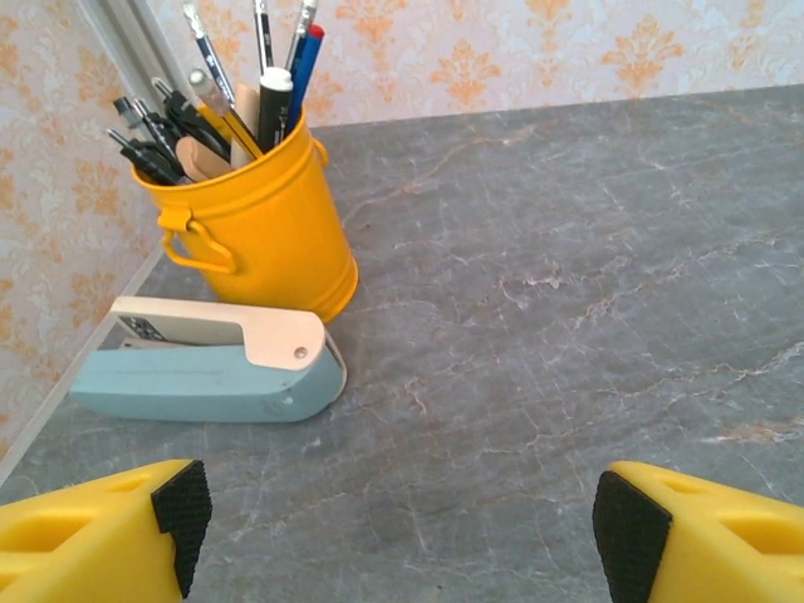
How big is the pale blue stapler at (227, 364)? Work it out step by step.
Physical span: about 14.8 cm
Endpoints: (90, 354), (346, 374)
Apparent span = sqrt((346 - 90)^2 + (374 - 354)^2) = 257 px
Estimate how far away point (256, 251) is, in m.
0.255
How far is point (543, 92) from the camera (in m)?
0.429
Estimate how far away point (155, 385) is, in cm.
25.6
